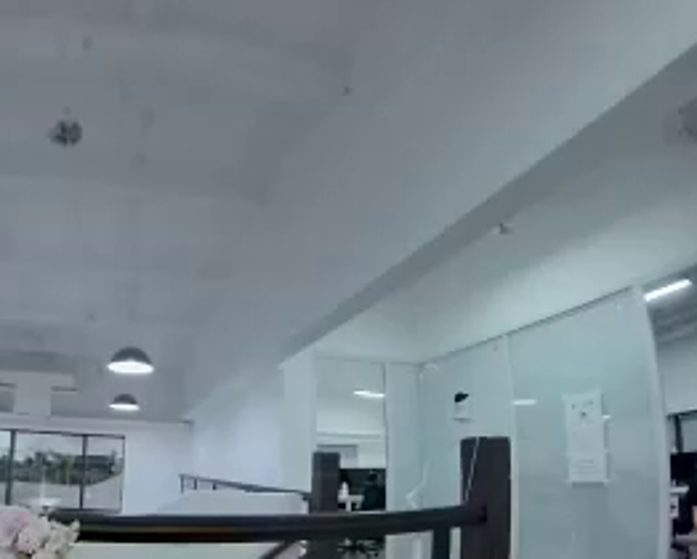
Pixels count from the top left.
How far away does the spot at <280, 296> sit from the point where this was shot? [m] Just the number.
3.390
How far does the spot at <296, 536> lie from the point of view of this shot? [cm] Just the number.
103.6
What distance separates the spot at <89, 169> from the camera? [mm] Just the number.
2956
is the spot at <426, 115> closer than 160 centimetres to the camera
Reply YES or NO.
NO
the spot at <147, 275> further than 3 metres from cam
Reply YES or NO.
YES
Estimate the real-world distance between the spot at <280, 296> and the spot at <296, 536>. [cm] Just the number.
247.1
